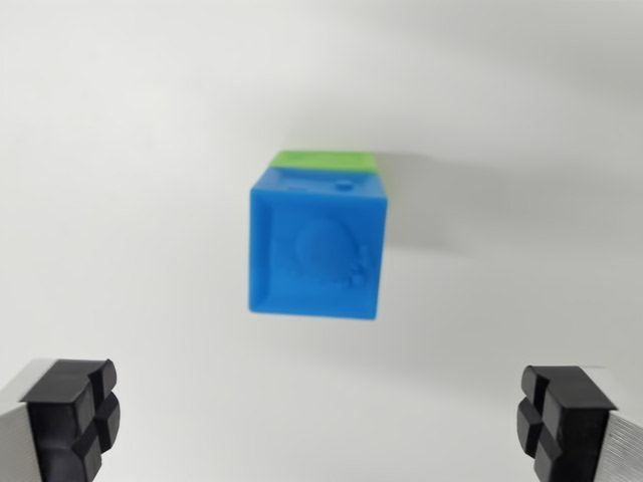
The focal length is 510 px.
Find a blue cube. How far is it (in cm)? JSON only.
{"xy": [317, 220], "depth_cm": 20.2}
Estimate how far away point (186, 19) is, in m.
0.277
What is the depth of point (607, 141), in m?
0.293
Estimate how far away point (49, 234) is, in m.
0.312
